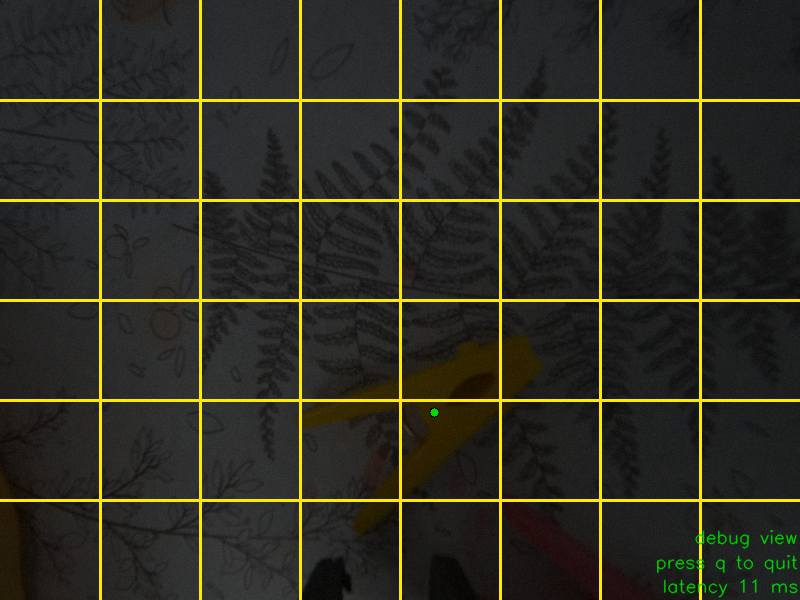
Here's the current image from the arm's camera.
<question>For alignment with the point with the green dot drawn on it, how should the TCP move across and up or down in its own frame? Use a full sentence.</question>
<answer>Aligning the claw with the point with the green dot drawn on it in the gripper's frame takes 1.0 cm to the right and 3.3 cm up.</answer>
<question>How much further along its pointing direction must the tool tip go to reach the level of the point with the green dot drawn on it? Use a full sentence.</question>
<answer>Depth-wise, along the approach, the point with the green dot drawn on it lies in front of the fingers by 1.4 cm.</answer>
